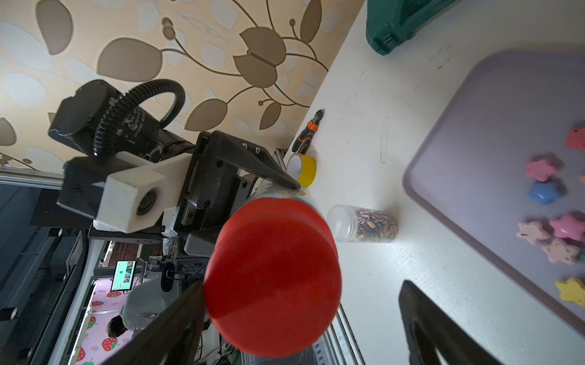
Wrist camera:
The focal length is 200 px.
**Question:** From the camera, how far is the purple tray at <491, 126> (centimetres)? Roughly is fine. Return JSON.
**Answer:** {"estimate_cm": 27}

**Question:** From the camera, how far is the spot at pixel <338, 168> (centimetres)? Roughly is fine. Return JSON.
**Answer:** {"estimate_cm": 50}

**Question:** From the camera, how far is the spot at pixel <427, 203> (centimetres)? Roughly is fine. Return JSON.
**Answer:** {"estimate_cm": 32}

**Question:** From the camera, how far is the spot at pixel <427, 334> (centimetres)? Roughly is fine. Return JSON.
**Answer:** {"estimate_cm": 8}

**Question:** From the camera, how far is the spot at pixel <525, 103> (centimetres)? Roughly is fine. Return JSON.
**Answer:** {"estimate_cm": 25}

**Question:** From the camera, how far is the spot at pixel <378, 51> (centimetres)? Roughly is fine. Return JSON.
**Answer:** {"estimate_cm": 43}

